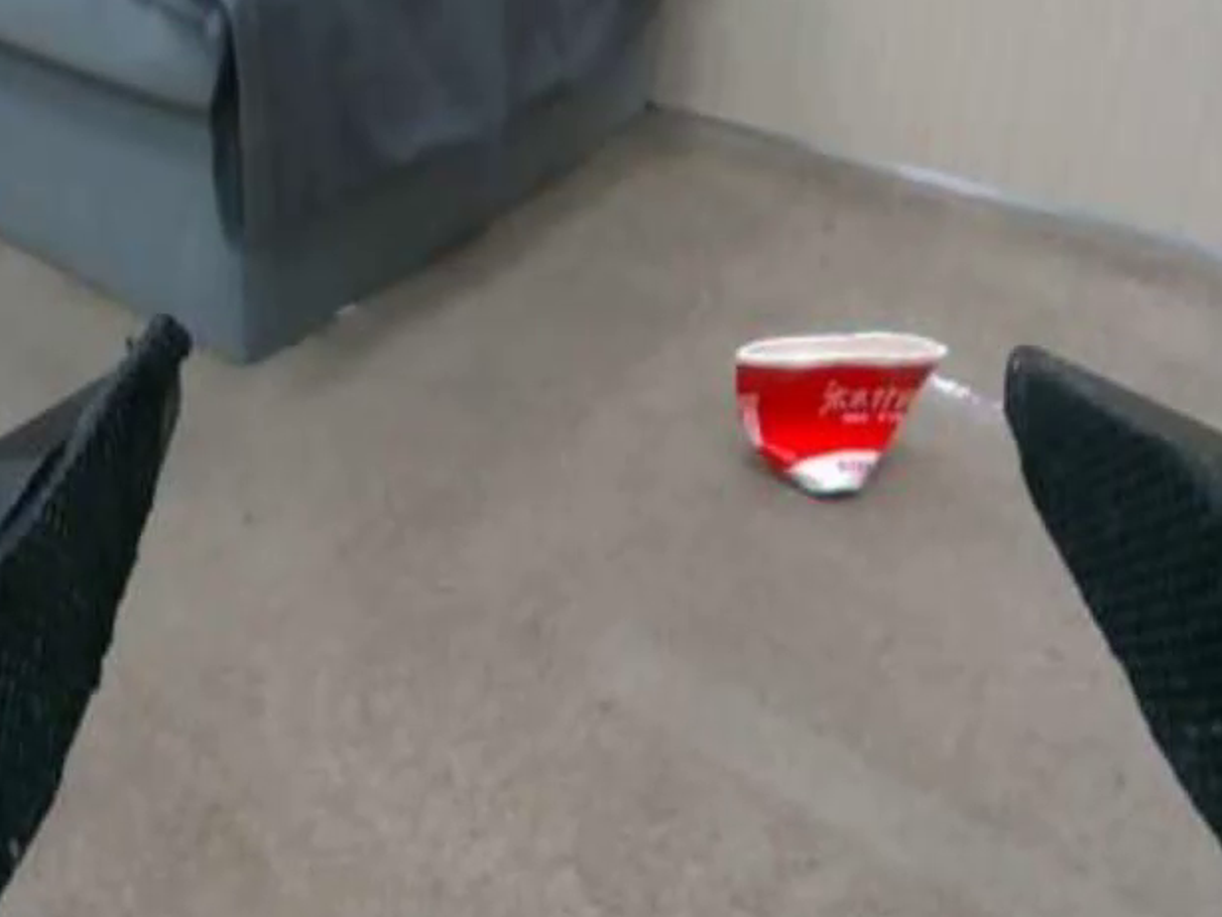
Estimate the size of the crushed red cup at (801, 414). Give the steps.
Actual size ≈ 13.1 cm
Edge pixels: (738, 414), (907, 414)
Size in pixels = 907 - 738 = 169 px
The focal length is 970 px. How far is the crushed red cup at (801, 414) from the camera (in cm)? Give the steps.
Depth = focal length × actual size / size in pixels = 970 × 13.1 / 169 = 75.2 cm
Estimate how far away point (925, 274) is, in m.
1.02
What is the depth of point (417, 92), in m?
0.84
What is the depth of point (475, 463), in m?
0.74
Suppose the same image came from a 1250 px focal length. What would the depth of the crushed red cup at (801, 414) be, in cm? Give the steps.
Depth = focal length × actual size / size in pixels = 1250 × 13.1 / 169 = 96.9 cm
